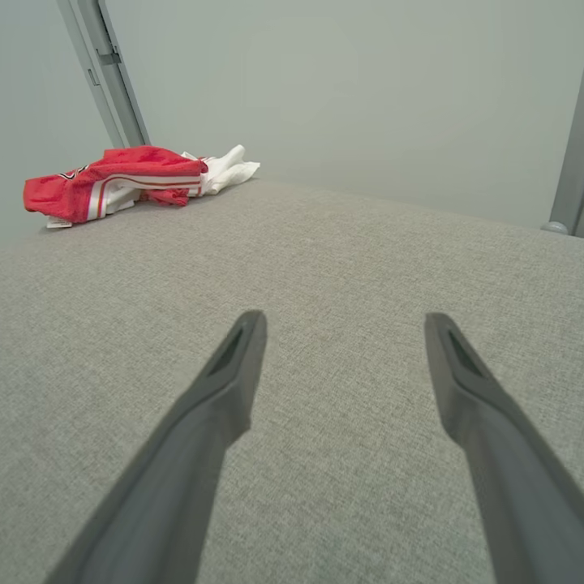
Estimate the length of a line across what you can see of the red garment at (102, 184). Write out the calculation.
Real span ≈ 20.1 cm
Opposite edges: (23, 198), (206, 167)
Span in pixels = √((206 − 23)² + (198 − 167)²) = 186 px
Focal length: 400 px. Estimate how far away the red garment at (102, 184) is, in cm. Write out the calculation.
Distance from the camera = focal length × real span / span in pixels = 400 × 20.1 / 186 = 43.2 cm
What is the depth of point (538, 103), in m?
0.536
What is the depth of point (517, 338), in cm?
22.6
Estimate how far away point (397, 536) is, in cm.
15.2
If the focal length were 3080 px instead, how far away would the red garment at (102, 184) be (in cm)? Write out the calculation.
Distance from the camera = focal length × real span / span in pixels = 3080 × 20.1 / 186 = 332.8 cm
